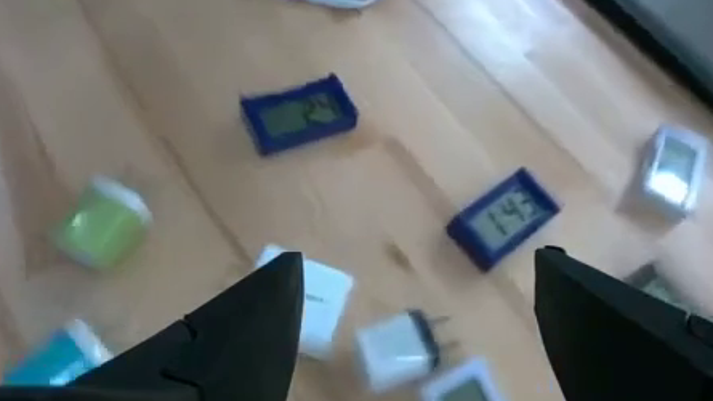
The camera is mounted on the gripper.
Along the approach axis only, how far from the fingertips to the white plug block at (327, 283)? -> Around 12 cm forward.
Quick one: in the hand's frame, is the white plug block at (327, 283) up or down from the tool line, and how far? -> You need 7 cm down.
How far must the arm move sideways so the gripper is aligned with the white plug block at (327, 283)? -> 4 cm to the left, roughly.
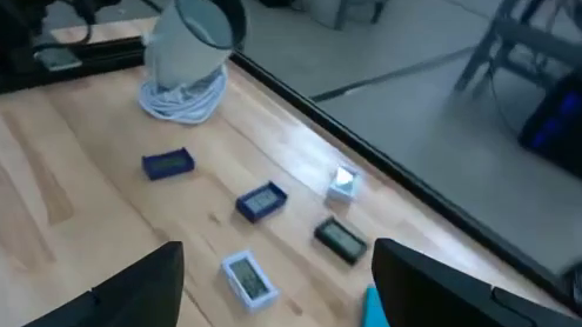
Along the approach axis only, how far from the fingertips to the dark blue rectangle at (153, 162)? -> Around 39 cm forward.
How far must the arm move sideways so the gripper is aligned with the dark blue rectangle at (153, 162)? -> 14 cm to the left, roughly.
